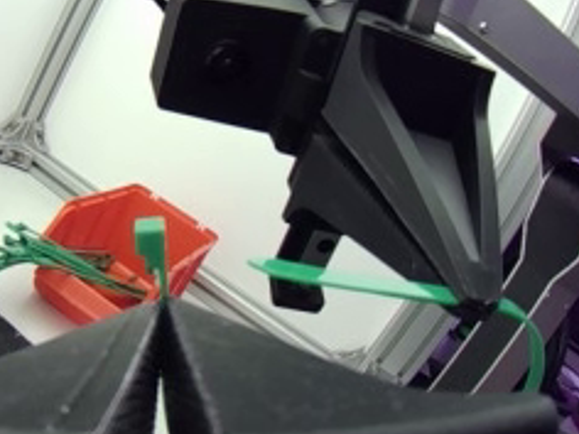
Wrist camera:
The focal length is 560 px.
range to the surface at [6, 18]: 73 centimetres
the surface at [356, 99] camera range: 15 centimetres
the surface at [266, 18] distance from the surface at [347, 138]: 6 centimetres
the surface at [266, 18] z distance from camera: 18 centimetres
